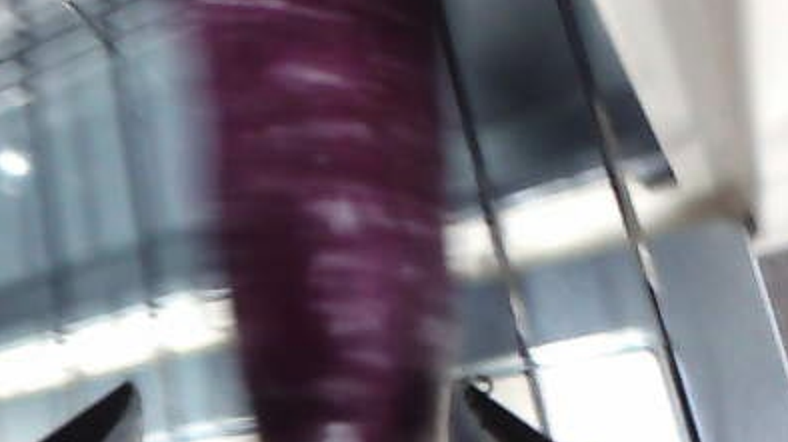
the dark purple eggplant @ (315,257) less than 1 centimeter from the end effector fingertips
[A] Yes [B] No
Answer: B
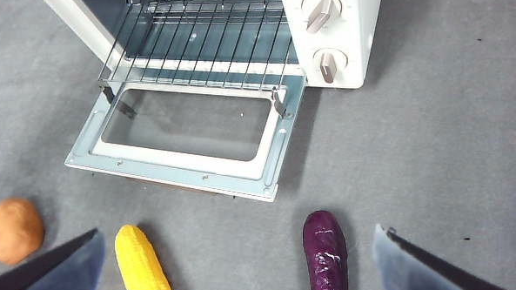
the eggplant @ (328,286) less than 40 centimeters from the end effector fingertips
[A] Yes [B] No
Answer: A
